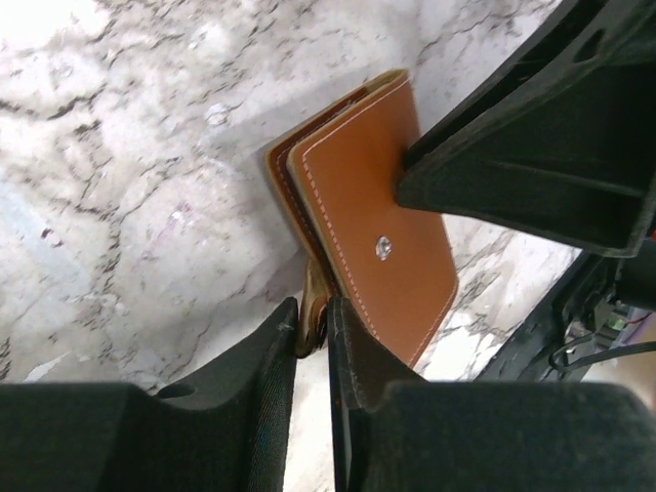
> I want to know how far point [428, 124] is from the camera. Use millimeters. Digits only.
206
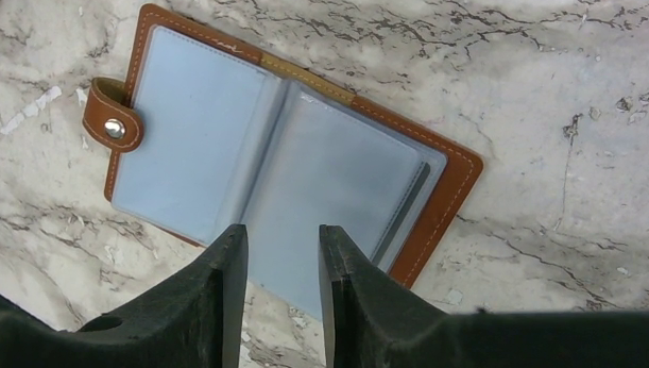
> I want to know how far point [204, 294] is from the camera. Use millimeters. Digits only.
88
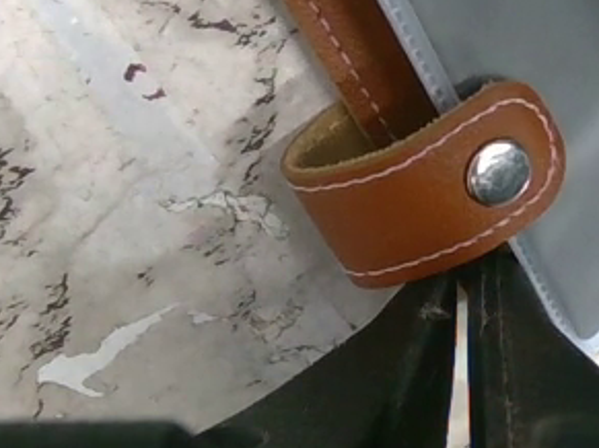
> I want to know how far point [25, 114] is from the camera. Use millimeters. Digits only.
125
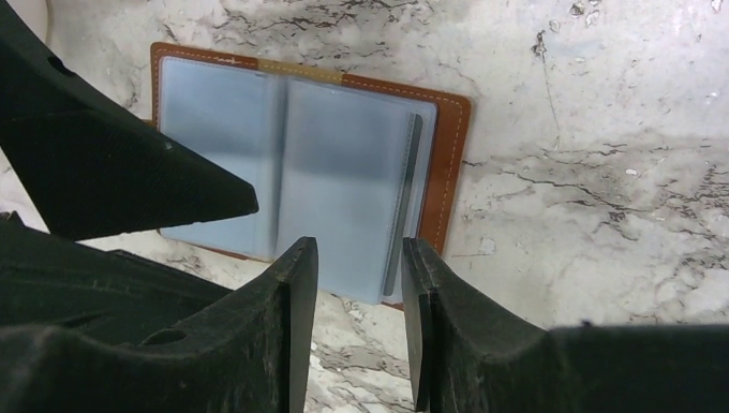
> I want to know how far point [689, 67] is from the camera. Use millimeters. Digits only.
152
